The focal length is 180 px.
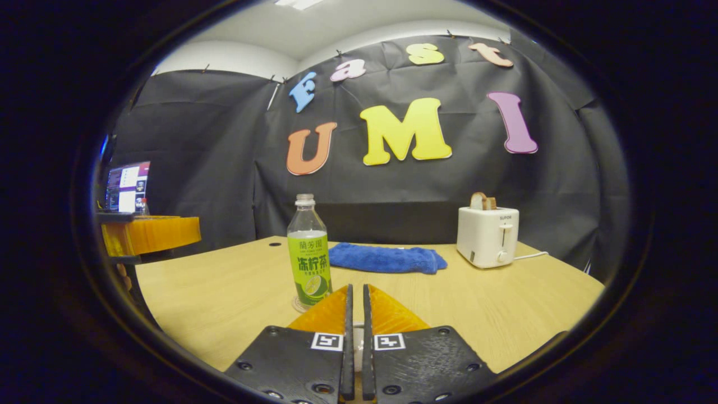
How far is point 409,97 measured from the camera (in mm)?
594

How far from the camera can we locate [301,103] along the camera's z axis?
87.9 cm

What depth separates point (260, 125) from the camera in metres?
0.950

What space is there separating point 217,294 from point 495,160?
928mm

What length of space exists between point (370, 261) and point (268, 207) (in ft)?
2.506

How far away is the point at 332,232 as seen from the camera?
84.8cm

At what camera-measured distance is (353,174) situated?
0.764 metres

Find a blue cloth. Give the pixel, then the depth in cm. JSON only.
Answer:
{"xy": [387, 258], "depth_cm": 51.6}

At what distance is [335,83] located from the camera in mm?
757

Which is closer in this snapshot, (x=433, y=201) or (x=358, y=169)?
(x=433, y=201)

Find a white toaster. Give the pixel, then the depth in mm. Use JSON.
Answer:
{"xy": [487, 235], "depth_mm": 362}

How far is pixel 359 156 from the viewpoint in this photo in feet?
2.448

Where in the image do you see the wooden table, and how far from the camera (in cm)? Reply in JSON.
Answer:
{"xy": [235, 291], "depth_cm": 33.0}

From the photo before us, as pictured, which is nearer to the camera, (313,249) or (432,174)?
(313,249)

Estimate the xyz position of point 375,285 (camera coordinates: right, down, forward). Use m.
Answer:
(0.049, 0.171, 0.396)

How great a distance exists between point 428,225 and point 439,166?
25.0 cm

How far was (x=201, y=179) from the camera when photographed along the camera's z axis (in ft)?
2.413

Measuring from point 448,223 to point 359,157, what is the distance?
46.5cm

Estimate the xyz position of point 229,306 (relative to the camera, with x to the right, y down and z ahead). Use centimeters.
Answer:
(-24.7, 19.7, 26.1)

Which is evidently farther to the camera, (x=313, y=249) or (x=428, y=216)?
(x=428, y=216)
